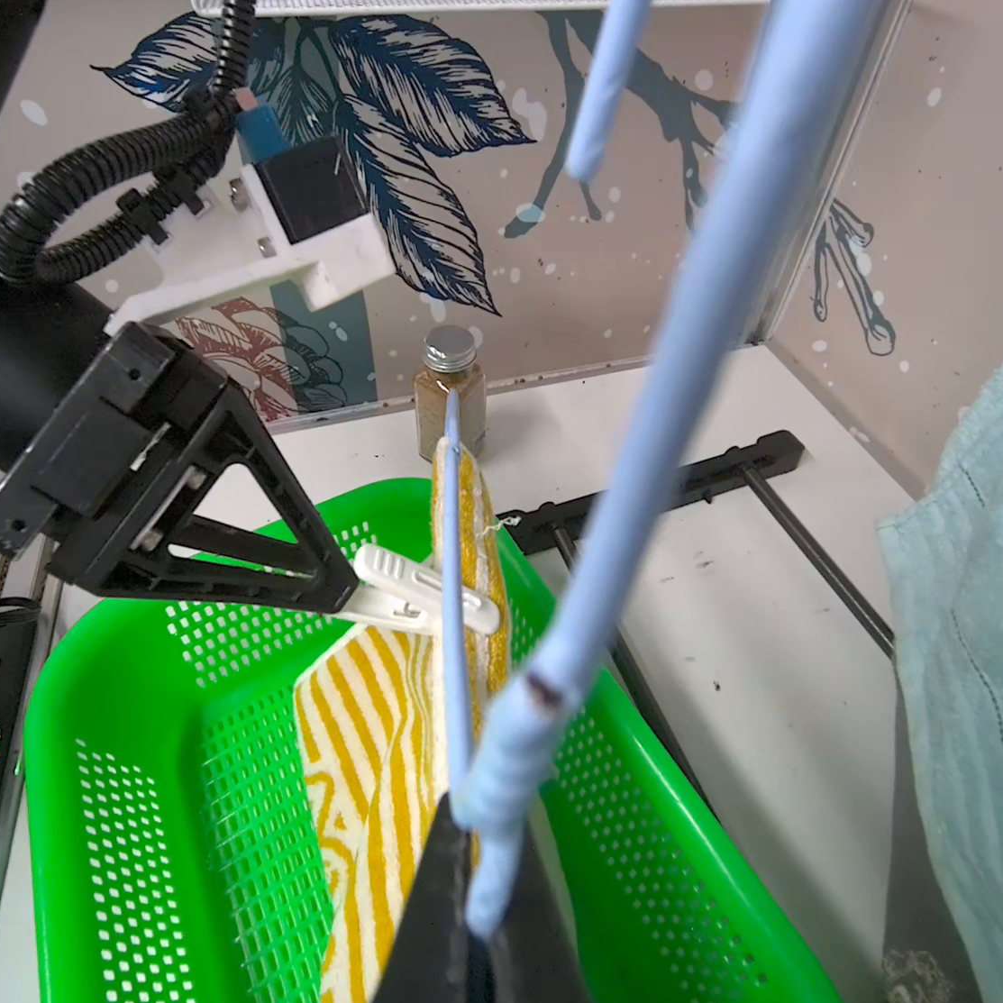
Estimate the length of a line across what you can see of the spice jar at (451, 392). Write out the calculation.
Physical size ≈ 5.8 cm
Opposite edges: (414, 392), (484, 392)
Size in the image = 484 - 414 = 70 px
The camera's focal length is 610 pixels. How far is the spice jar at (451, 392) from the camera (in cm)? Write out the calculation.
Distance = focal length × physical size / size in the image = 610 × 5.8 / 70 = 50.5 cm
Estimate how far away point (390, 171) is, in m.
0.527
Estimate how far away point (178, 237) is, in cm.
18.3
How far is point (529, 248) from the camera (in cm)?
61.1
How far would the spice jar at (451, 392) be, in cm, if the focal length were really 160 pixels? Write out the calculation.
Distance = focal length × physical size / size in the image = 160 × 5.8 / 70 = 13.3 cm
